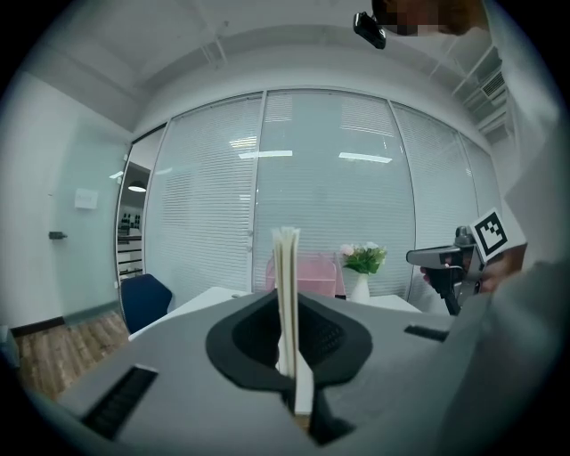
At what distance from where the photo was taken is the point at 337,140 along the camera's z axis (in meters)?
0.809

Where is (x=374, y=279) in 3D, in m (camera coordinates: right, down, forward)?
(0.556, 0.326, 0.721)

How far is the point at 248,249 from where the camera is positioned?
0.793 metres

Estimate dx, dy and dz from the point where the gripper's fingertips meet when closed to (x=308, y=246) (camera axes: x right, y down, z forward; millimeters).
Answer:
(127, 58, 663)

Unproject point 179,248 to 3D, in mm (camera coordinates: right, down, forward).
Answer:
(-802, 165, 857)

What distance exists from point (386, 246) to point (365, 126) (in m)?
0.897

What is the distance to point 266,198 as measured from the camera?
817 mm

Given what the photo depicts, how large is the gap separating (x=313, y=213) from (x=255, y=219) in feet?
1.174

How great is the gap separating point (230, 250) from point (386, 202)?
105.5 centimetres

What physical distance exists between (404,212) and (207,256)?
1.368 m

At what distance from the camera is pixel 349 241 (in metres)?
0.754

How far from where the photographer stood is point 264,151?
84.5cm

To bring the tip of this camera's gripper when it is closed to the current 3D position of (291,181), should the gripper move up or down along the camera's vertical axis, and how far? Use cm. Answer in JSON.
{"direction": "up", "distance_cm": 34.1}

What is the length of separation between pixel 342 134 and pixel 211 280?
1373 millimetres

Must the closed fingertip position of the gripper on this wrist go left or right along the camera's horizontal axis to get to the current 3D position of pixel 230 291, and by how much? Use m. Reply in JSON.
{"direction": "left", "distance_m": 0.347}

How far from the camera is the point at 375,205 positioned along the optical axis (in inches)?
29.78

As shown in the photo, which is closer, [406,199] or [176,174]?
[406,199]

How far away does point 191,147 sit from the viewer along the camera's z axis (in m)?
0.932

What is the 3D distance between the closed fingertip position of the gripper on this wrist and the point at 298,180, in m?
0.783

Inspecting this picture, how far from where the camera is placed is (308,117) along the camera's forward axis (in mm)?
844

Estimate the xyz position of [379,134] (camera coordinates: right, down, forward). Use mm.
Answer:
(727, -720, 787)

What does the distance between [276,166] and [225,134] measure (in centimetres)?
56.1

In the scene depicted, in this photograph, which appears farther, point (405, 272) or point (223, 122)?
point (223, 122)

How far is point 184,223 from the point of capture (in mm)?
869

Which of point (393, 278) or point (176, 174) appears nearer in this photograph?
point (393, 278)
